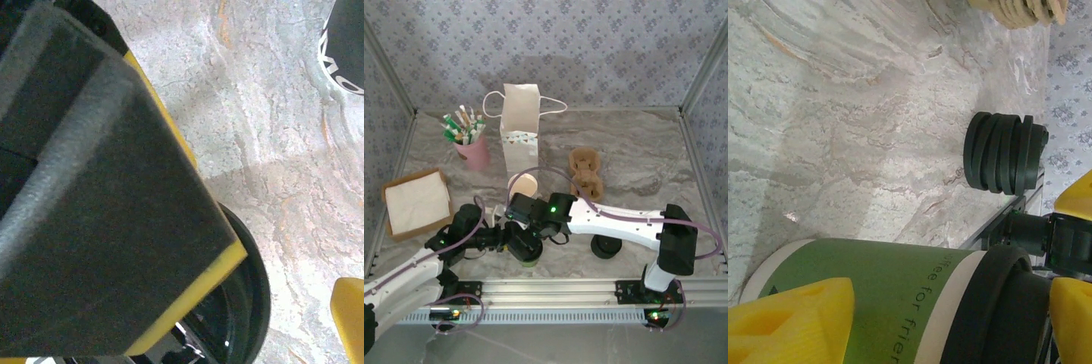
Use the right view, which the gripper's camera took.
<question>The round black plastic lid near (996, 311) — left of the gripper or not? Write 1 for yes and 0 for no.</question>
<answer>0</answer>
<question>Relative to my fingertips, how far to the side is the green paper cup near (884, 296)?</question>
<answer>0.8 inches to the left</answer>
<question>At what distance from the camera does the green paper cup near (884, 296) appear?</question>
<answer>3.7 inches</answer>
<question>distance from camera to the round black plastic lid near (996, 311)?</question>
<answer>3.4 inches</answer>
